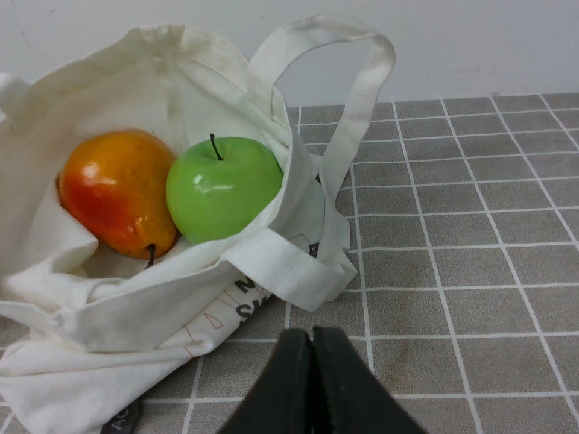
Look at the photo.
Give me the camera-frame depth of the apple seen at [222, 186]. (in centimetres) 32.5 centimetres
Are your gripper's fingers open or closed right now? My gripper's fingers look closed.
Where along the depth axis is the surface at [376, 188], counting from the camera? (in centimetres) 43.8 centimetres
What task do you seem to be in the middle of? I seem to be putting fruit into a cloth bag or taking it out.
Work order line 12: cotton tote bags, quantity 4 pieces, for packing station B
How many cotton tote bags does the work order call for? The work order calls for 4 pieces.
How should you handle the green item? Grip it gently around its sides to avoid bruising.
